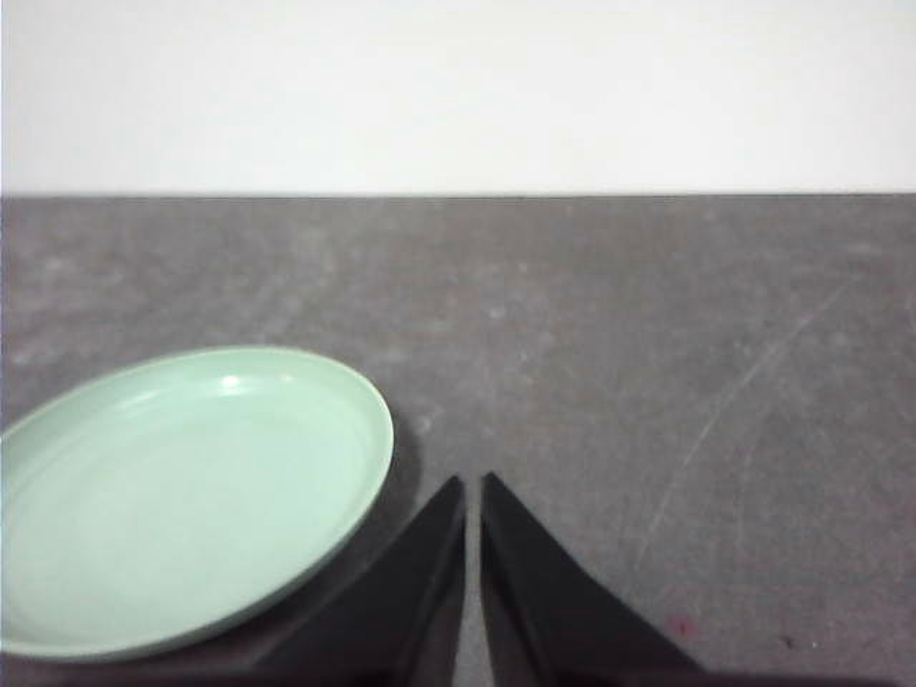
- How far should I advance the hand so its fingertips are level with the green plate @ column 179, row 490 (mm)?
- ~167 mm
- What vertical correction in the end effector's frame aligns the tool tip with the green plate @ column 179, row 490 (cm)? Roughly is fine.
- down by 11 cm
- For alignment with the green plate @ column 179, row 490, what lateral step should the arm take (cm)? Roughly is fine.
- left by 14 cm
